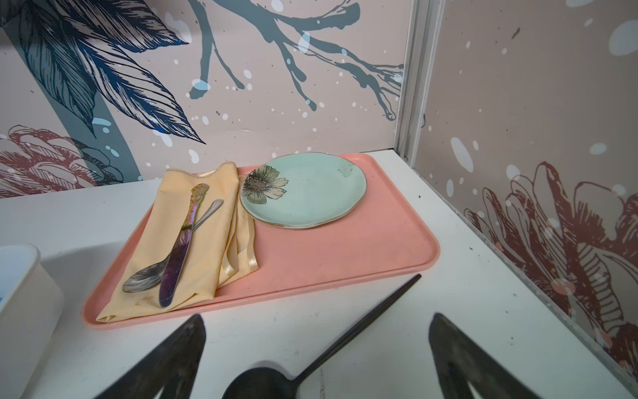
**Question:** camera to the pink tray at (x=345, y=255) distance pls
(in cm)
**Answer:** 26.6

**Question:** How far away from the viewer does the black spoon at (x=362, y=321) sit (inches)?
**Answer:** 8.1

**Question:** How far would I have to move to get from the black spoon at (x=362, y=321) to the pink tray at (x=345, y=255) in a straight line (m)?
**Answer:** 0.074

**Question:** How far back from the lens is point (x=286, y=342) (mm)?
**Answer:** 198

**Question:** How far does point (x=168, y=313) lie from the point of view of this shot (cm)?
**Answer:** 21.2

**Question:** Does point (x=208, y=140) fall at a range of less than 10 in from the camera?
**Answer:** No

